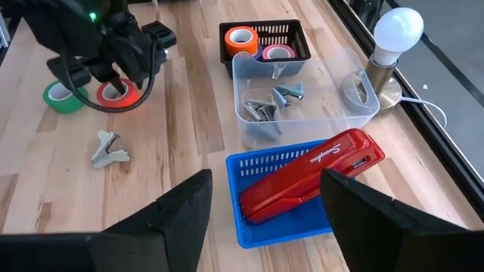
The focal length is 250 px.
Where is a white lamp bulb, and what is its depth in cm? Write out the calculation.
Position in the image: (398, 29)
Opposite edges: (379, 20), (408, 49)
Apparent size = √((408 − 379)² + (49 − 20)²) = 41 px
True size ≈ 5.7 cm
Depth = focal length × true size / apparent size = 250 × 5.7 / 41 = 34.8 cm
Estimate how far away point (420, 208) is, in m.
0.34
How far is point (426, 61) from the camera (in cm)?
169.5
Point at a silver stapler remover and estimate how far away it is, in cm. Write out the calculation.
Position in the image: (103, 158)
Opposite edges: (103, 130), (111, 163)
Apparent size = √((111 − 103)² + (163 − 130)²) = 34 px
True size ≈ 5.1 cm
Depth = focal length × true size / apparent size = 250 × 5.1 / 34 = 37.5 cm
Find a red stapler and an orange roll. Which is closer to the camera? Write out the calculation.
Red stapler: pixel (349, 153), depth ≈ 24.0 cm
Orange roll: pixel (240, 35), depth ≈ 46.8 cm
Compare the depths: 24.0 < 46.8
Closer to the camera: red stapler
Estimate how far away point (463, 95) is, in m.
1.53
